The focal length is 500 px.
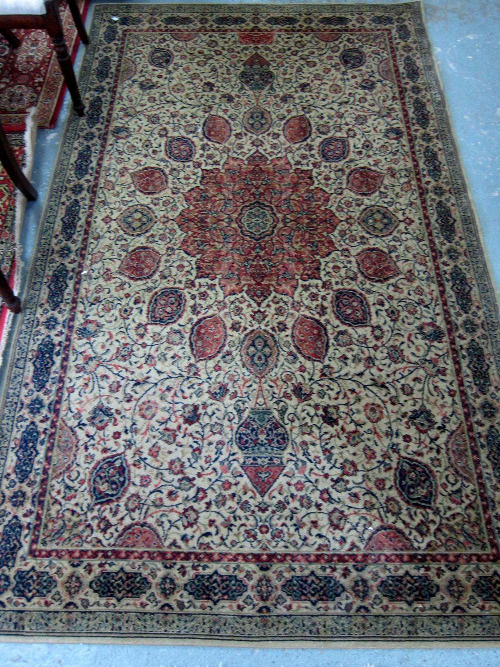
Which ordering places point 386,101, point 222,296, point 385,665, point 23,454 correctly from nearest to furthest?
point 385,665
point 23,454
point 222,296
point 386,101

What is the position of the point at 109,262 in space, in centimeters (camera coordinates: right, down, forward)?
(-47, -24, 167)

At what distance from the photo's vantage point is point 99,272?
1646 millimetres

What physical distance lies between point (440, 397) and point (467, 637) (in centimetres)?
60

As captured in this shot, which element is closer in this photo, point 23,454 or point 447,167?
point 23,454

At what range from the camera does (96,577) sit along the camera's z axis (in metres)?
1.23

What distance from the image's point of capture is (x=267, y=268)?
5.46ft

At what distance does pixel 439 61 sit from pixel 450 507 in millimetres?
1851

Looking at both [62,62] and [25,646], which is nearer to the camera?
[25,646]

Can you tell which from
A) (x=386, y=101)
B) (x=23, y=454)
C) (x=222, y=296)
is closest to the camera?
(x=23, y=454)

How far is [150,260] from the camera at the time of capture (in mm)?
1671

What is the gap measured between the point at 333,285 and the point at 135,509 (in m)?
0.90

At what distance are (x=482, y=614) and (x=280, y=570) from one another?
0.49 m

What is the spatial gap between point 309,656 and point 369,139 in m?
1.72

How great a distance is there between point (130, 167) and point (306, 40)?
1030mm

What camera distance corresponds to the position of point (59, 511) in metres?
1.30

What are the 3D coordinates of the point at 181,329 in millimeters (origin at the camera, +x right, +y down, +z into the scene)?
(-213, -11, 1552)

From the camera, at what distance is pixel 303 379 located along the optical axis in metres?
1.48

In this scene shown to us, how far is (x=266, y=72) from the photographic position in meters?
2.11

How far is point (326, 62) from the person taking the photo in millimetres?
2135

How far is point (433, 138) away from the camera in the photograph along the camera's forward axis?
1.93 m

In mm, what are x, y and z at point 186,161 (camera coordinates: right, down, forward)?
(-240, -646, 1877)

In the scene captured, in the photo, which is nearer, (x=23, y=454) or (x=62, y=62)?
(x=23, y=454)
